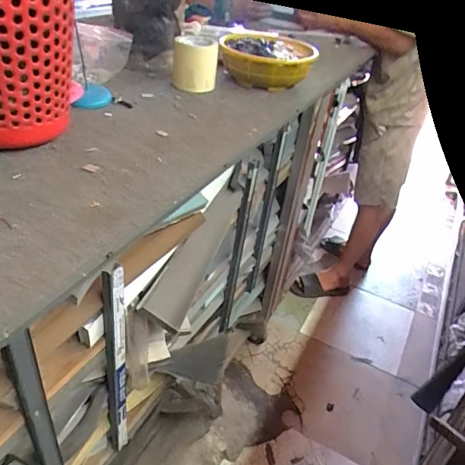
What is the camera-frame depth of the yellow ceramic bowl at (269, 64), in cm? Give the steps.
Edges: (218, 41), (318, 58)
True size across the view ~ 23.5 cm
Size in the image = sqrt((318 - 218)**2 + (58 - 41)**2) = 101 px
Focal length ~ 450 px
Distance from the camera = focal length * true size / size in the image = 450 * 23.5 / 101 = 104.7 cm
